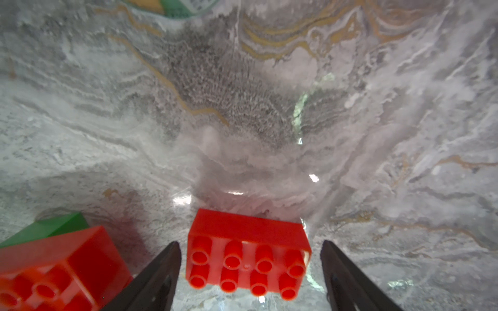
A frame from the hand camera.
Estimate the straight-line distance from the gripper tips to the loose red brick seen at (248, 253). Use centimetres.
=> 0.7
